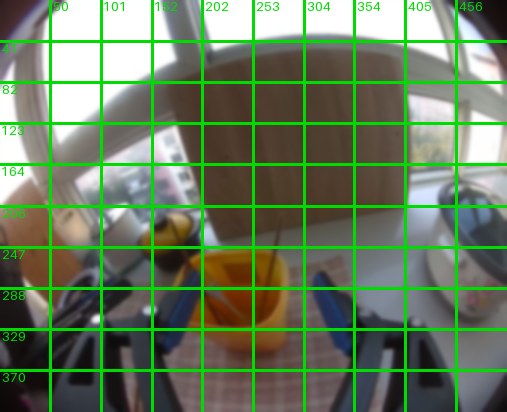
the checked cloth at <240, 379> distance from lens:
0.229 metres
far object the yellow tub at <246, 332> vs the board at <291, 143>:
the board
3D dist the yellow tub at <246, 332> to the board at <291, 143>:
0.359 metres
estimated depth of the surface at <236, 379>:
0.232 metres
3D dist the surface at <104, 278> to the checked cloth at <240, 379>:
0.548 metres
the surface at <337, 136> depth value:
0.369 metres
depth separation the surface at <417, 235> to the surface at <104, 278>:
0.135 metres
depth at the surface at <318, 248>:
0.416 metres
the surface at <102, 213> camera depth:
0.450 metres
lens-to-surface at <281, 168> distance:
0.416 metres
